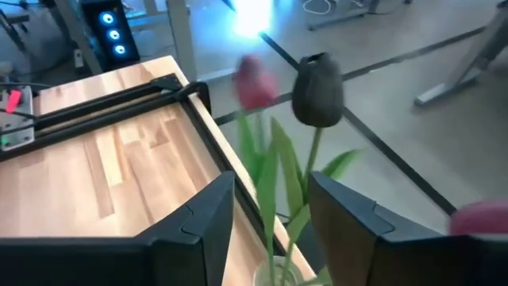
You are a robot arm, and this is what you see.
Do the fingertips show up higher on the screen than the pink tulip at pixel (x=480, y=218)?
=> yes
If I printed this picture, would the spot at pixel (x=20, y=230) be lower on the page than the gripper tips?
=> yes
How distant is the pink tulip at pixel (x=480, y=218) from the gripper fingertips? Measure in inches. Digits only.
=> 3.5
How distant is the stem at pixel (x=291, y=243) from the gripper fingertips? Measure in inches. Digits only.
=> 4.8
